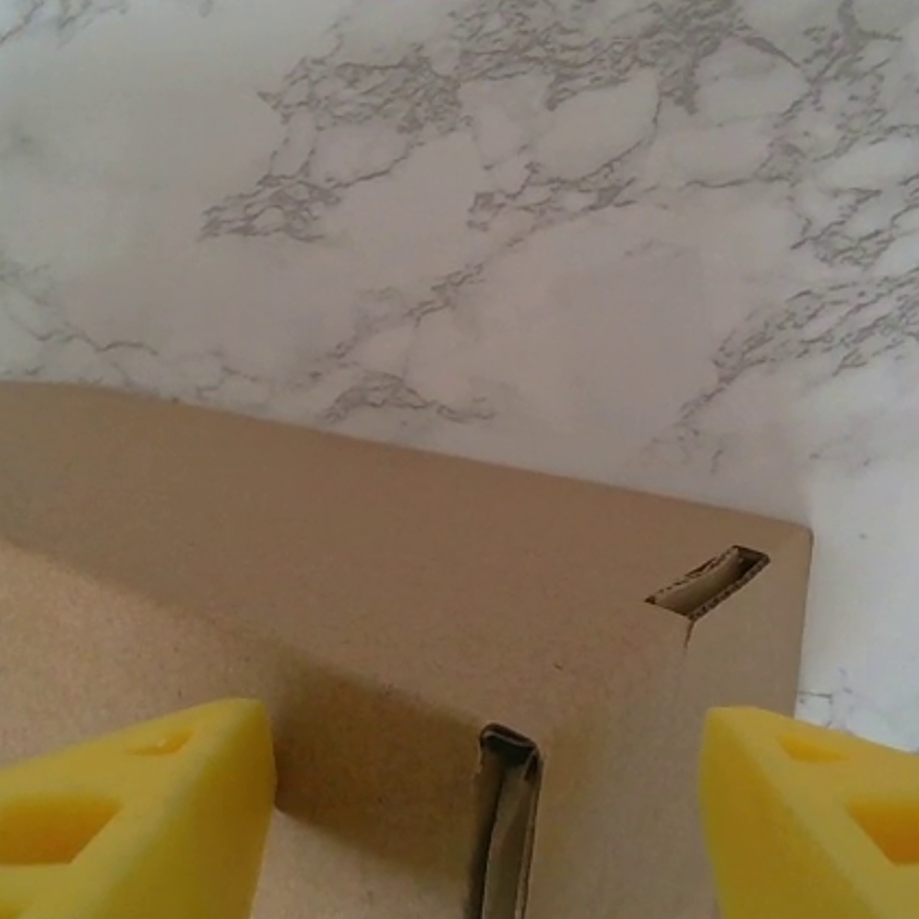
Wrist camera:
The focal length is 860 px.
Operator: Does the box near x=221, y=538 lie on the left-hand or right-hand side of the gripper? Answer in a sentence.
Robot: Aligning the TCP with the box near x=221, y=538 requires a shift to the left.
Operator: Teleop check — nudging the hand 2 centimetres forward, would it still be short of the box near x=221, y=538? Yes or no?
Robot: yes
